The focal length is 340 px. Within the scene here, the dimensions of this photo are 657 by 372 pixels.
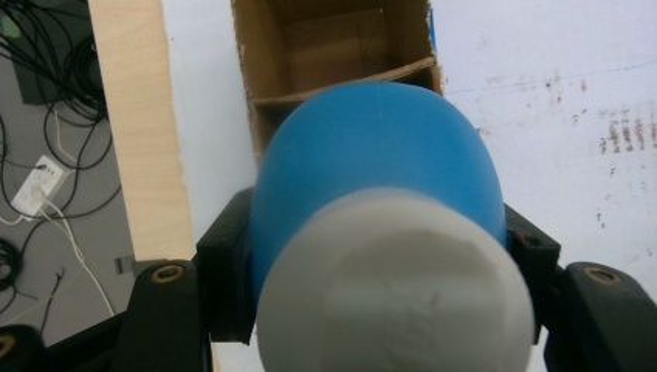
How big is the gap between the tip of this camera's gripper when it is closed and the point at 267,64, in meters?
0.15

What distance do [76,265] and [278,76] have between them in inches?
48.89

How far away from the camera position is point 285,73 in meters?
0.30

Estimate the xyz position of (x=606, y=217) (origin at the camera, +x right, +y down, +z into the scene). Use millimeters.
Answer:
(270, 30, 324)

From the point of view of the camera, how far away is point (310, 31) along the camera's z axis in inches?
12.71

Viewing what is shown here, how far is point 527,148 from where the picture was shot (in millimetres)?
323

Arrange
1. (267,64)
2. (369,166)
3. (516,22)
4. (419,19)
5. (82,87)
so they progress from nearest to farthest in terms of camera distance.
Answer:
(369,166) < (419,19) < (267,64) < (516,22) < (82,87)

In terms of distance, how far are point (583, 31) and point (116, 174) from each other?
1198 mm

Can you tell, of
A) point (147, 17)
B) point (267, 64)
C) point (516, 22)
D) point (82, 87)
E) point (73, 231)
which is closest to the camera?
point (267, 64)

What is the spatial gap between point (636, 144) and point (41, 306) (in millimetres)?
1611

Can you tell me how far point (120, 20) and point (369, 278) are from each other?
1.421ft

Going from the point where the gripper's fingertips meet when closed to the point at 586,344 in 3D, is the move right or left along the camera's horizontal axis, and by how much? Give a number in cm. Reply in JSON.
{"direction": "right", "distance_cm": 3.4}

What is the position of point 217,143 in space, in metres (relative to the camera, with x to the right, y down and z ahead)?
(-0.117, -0.045, 0.353)

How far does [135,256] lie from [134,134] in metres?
0.14

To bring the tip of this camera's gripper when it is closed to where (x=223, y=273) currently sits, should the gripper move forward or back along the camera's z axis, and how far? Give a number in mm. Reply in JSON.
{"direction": "back", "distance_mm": 43}

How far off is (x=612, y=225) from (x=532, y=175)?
9.2cm

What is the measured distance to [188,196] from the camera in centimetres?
36.4

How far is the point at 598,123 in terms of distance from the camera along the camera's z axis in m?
0.32

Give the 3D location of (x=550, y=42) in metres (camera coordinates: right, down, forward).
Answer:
(0.207, -0.135, 0.312)

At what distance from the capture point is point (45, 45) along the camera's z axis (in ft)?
3.23

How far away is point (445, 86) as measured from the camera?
32.4cm

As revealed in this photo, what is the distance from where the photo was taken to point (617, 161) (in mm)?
318

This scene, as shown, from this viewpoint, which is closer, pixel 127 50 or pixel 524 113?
pixel 524 113

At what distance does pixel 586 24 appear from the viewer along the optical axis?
1.009ft

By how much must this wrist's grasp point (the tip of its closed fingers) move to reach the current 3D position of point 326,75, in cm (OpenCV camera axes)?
(-1.2, -11.5, 21.2)

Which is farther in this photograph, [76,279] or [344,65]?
[76,279]

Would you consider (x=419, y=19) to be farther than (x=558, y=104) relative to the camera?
No
